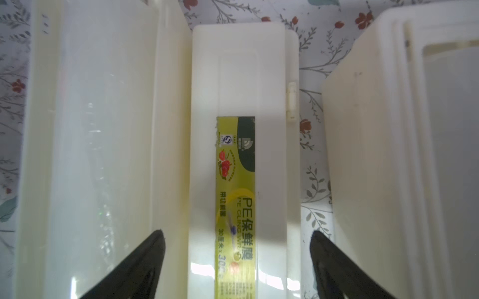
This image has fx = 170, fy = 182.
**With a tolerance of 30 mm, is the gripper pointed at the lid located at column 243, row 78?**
no

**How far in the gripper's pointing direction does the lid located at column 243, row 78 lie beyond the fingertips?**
roughly 76 mm

